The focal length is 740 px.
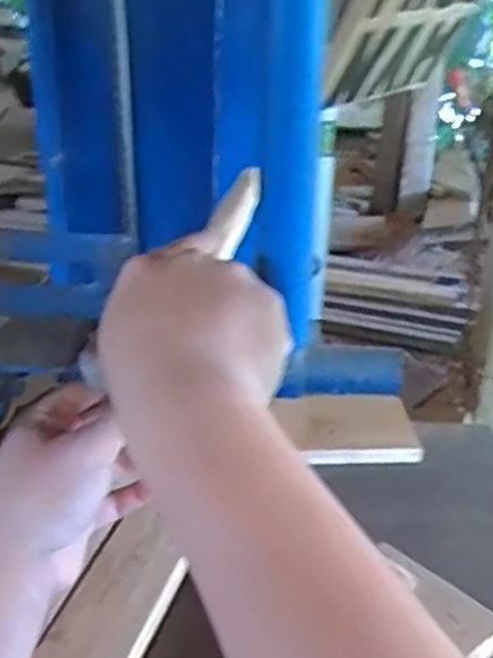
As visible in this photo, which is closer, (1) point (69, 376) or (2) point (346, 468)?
(1) point (69, 376)

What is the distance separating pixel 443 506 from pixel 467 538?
1.46 inches

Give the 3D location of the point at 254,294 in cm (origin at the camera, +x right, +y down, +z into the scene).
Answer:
(0.4, -1.6, 34.1)

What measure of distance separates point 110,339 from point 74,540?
10.5cm

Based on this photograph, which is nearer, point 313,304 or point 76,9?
point 76,9

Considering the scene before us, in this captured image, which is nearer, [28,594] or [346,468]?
[28,594]

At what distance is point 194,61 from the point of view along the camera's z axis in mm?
856

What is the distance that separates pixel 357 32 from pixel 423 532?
0.397 meters

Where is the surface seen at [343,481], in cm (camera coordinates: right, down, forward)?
(8.6, 13.6, 66.5)

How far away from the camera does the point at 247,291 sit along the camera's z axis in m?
0.341

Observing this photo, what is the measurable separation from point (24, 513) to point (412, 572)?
1.039ft

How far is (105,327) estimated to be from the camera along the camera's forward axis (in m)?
0.351

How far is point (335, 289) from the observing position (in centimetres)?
258.6

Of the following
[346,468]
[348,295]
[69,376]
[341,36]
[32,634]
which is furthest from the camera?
[348,295]

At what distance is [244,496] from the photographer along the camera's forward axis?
259 mm

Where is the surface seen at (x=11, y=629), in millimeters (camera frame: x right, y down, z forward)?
(-105, 134, 330)

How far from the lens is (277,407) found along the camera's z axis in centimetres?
75.7

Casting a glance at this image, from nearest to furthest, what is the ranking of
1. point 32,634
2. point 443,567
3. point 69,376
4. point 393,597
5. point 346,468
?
point 393,597, point 32,634, point 69,376, point 443,567, point 346,468

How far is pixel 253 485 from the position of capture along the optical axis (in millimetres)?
263

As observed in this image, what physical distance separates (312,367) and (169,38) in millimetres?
572

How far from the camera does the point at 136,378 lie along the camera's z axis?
31.3 cm

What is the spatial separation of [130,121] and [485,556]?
22.88 inches

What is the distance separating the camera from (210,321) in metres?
0.322
